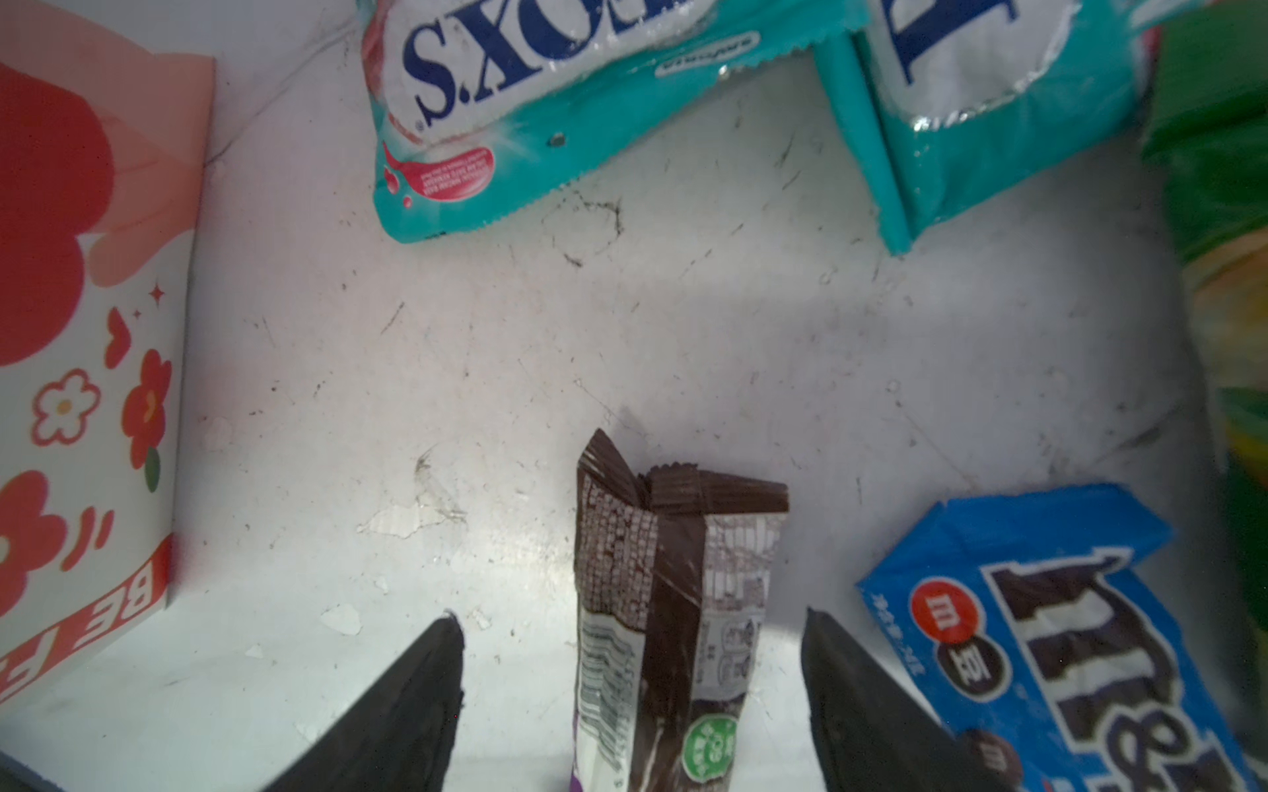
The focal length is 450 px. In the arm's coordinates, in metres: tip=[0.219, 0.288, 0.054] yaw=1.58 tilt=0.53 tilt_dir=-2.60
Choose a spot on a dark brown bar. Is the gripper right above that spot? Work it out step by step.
Dark brown bar: at (679, 548)
Going straight down, the gripper lands at: (636, 607)
Error right in the image ≈ 0.010 m
Error up in the image ≈ 0.013 m
Image right, in the arm's axes = (cos(yaw), sin(yaw)) = (cos(1.58), sin(1.58)) = (-0.009, 1.000)
Image up, in the arm's axes = (-sin(yaw), cos(yaw)) = (-1.000, -0.009)
Move = error right · image right + error up · image up = 0.010 · (-0.009, 1.000) + 0.013 · (-1.000, -0.009) = (-0.013, 0.010) m
Goal = tip + move = (0.219, 0.288) + (-0.013, 0.010) = (0.206, 0.298) m
Length of the move = √((-0.013)² + 0.010²) = 0.016 m
Lined up (within 0.02 m)? 0.016 < 0.02, so yes
